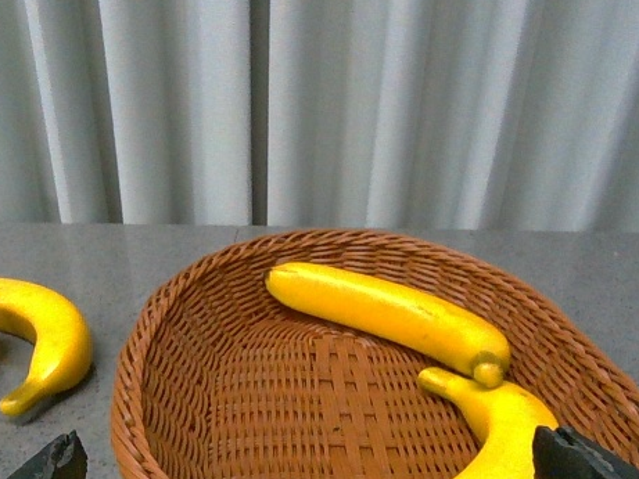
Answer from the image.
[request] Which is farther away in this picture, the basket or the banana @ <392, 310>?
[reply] banana
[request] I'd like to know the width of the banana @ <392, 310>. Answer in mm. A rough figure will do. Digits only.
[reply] 38
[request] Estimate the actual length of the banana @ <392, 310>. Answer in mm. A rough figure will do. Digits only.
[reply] 175
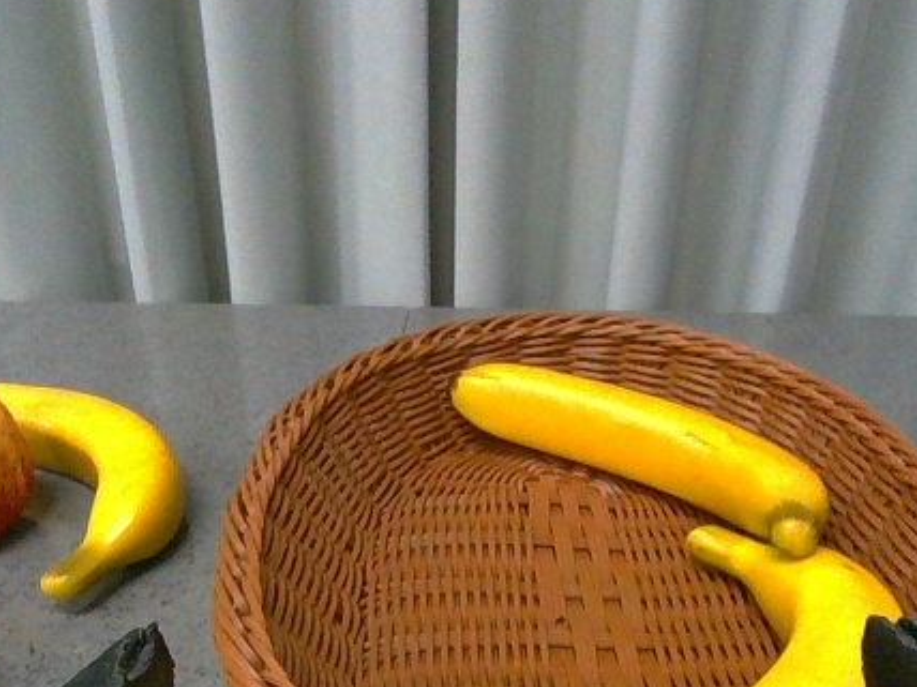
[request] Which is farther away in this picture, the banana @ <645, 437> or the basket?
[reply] banana
